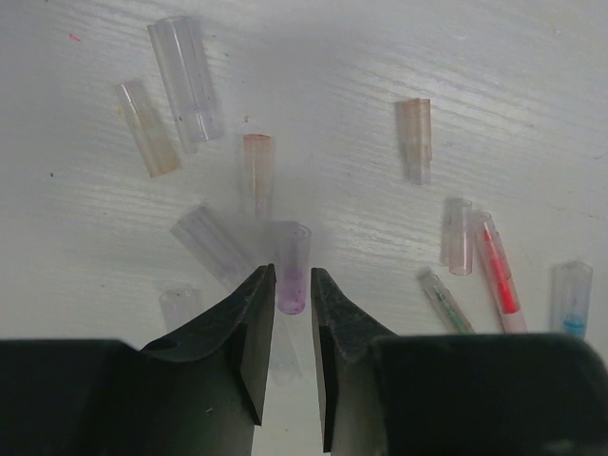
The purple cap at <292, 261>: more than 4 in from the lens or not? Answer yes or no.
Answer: yes
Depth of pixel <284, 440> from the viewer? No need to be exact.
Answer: 8 in
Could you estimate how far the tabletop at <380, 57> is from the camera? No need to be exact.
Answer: 5 in
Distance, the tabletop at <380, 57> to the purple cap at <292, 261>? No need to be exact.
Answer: 3 in
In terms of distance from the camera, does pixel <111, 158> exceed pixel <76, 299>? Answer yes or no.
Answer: no
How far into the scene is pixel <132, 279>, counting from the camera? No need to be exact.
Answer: 6 in
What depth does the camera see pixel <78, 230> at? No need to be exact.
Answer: 6 in
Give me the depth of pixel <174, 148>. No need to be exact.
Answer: 5 in
